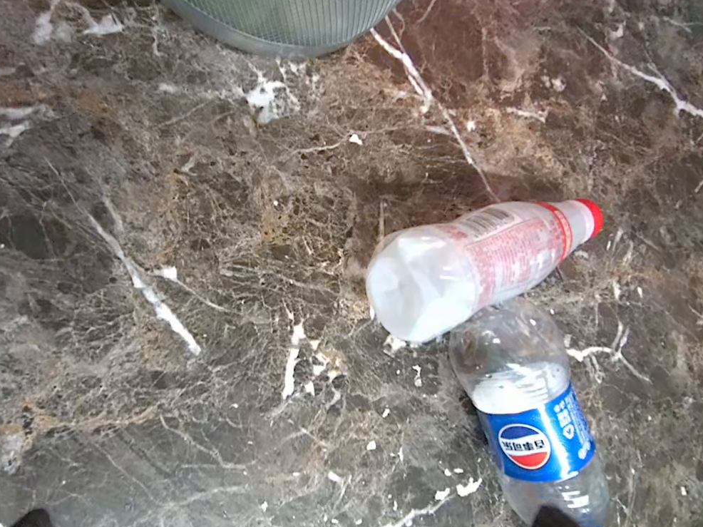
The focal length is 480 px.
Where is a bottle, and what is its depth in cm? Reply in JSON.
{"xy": [441, 269], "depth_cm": 23.9}
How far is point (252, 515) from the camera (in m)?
0.25
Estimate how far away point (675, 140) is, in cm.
45.6
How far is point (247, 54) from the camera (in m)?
0.28
